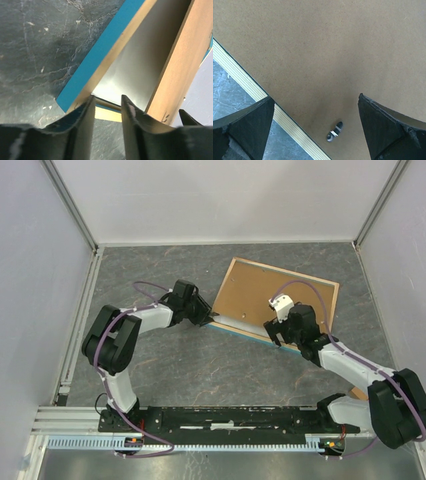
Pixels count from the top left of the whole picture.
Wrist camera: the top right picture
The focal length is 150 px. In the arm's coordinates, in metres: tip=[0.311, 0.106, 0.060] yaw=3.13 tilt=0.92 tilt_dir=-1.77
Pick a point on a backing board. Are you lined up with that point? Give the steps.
Backing board: at (337, 50)
Where the gripper would land, going straight down: (308, 94)
Error right in the image ≈ 0.042 m
Error up in the image ≈ 0.060 m
Image right, in the arm's axes = (cos(yaw), sin(yaw)) = (cos(3.13), sin(3.13)) = (-1.000, 0.012)
Image up, in the arm's axes = (-sin(yaw), cos(yaw)) = (-0.012, -1.000)
Move = error right × image right + error up × image up = 0.042 × (-1.000, 0.012) + 0.060 × (-0.012, -1.000) = (-0.043, -0.059) m
Target = tip + move = (0.311, 0.106) + (-0.043, -0.059) = (0.268, 0.047) m
Length of the move = √((-0.043)² + (-0.059)²) = 0.073 m
Lined up (within 0.02 m)? 0.073 ≥ 0.02, so no
